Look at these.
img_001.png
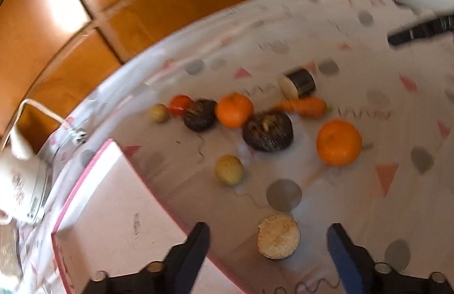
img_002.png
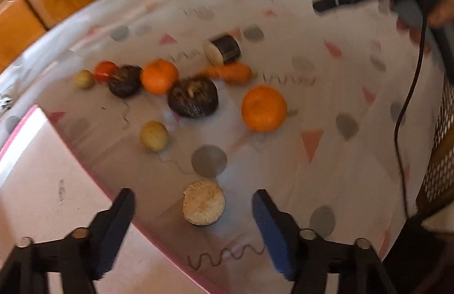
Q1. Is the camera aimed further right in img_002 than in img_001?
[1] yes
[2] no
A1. [1] yes

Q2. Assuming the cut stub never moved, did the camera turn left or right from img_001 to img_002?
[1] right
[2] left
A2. [1] right

